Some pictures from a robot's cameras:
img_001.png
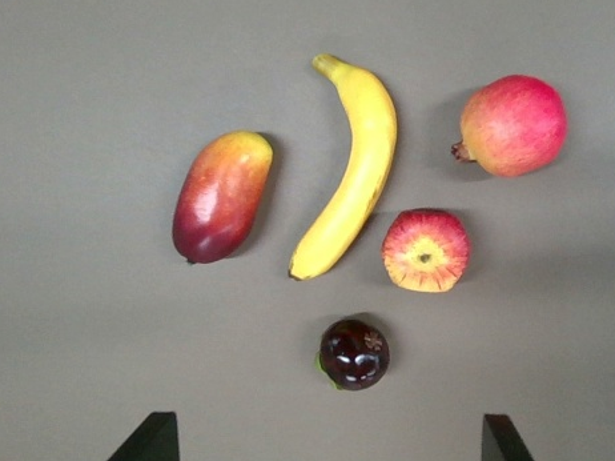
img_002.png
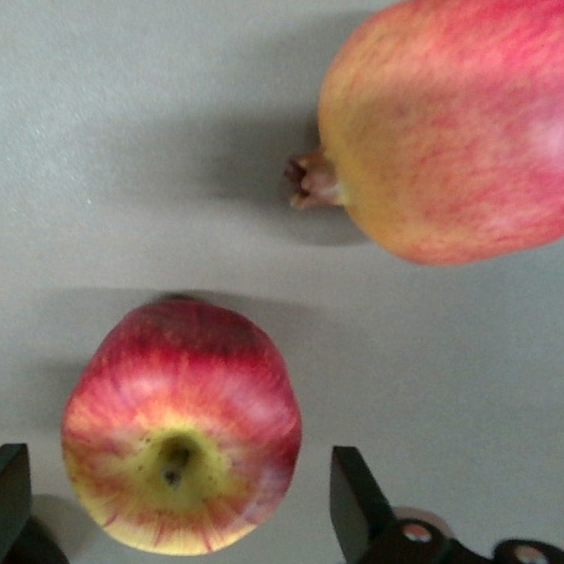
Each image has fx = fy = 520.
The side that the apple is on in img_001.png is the right.
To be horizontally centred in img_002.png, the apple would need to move right.
